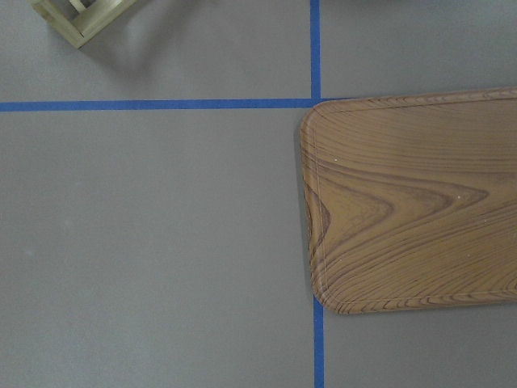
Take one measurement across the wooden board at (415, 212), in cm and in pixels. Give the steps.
Real span ≈ 21.1 cm
Endpoints: (407, 96), (422, 307)
Span in pixels = √((422 − 407)² + (307 − 96)²) = 212 px
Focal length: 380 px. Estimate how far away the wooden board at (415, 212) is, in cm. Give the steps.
Depth = focal length × real span / span in pixels = 380 × 21.1 / 212 = 37.8 cm
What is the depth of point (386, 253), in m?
0.373
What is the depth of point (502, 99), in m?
0.379
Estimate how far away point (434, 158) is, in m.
0.377
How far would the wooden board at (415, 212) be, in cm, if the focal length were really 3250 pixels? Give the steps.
Depth = focal length × real span / span in pixels = 3250 × 21.1 / 212 = 323.5 cm
